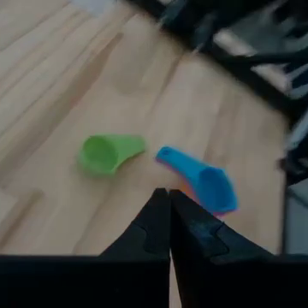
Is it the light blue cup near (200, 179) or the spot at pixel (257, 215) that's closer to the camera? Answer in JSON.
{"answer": "light blue cup near (200, 179)"}
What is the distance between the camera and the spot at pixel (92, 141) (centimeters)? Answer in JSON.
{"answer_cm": 40.3}
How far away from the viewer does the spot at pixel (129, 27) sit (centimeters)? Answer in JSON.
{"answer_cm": 61.5}
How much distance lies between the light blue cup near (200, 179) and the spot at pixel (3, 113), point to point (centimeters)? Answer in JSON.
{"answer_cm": 30.4}
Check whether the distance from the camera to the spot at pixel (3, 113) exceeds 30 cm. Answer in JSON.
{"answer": true}
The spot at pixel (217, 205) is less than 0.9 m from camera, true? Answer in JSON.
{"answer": true}
